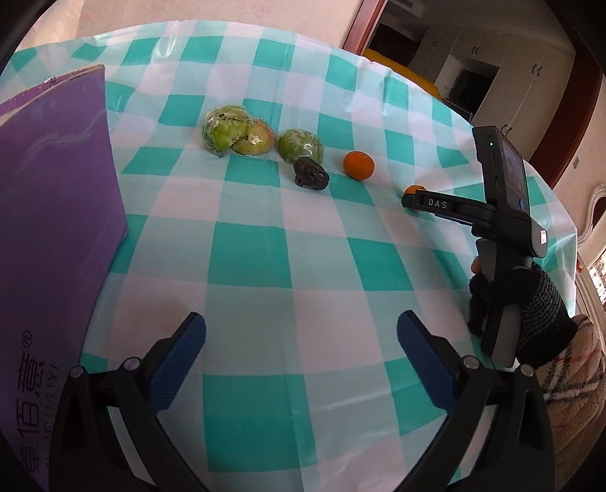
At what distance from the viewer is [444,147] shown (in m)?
0.354

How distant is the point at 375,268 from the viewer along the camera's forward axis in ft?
0.643

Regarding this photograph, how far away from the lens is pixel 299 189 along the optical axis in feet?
0.783

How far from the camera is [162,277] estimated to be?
130 millimetres

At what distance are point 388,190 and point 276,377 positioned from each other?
0.919ft

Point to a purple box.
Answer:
(57, 197)

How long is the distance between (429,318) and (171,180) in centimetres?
26.8

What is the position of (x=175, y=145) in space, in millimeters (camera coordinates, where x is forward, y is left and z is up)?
(229, 150, 123)

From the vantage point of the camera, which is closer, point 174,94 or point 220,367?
point 220,367

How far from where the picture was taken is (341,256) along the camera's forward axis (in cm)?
19.3

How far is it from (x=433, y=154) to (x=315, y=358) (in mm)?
396

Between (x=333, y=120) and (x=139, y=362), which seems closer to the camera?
(x=139, y=362)

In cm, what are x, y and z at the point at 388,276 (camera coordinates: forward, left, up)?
(19.5, -7.6, -2.4)

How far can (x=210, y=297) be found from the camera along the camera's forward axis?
13.4cm

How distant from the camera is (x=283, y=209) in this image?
0.683 feet

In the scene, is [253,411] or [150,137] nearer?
[253,411]

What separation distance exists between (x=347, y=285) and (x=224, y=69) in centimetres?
33.4

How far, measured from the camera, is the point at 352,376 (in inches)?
5.00
